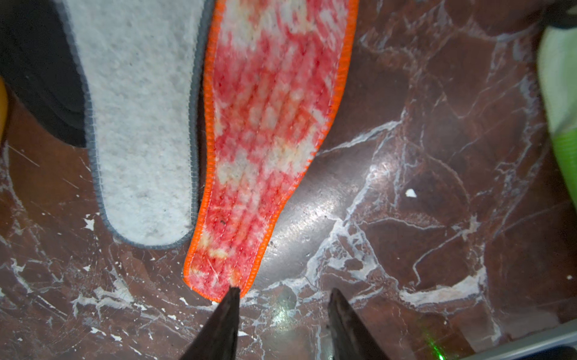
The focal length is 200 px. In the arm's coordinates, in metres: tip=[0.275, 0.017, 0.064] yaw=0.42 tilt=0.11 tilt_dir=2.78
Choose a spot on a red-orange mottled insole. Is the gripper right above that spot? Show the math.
Red-orange mottled insole: at (281, 44)
Where the gripper would land: (289, 222)
Error right in the image ≈ -0.005 m
Error up in the image ≈ 0.104 m
Image right, in the arm's axes = (cos(yaw), sin(yaw)) = (cos(0.42), sin(0.42)) = (0.913, 0.408)
Image up, in the arm's axes = (-sin(yaw), cos(yaw)) = (-0.408, 0.913)
Move = error right × image right + error up × image up = -0.005 × (0.913, 0.408) + 0.104 × (-0.408, 0.913) = (-0.047, 0.093) m
New position = tip + move = (0.275, 0.017) + (-0.047, 0.093) = (0.228, 0.110) m
Distance to move = √((-0.047)² + 0.093²) = 0.104 m
Lined up (within 0.02 m)? 0.104 ≥ 0.02, so no
